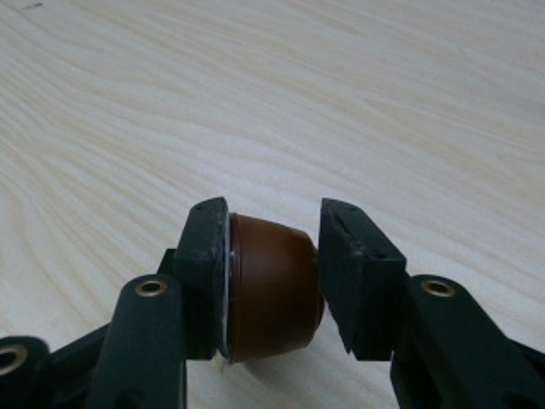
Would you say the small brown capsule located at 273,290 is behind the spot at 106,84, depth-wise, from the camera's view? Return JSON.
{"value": false}
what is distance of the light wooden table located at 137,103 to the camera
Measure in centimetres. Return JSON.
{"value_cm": 21.9}
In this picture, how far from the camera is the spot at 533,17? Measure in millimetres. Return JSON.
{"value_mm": 259}
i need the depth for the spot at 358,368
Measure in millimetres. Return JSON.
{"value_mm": 140}
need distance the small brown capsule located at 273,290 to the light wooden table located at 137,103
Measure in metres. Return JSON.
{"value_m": 0.172}
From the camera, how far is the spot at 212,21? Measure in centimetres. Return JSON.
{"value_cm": 26.4}
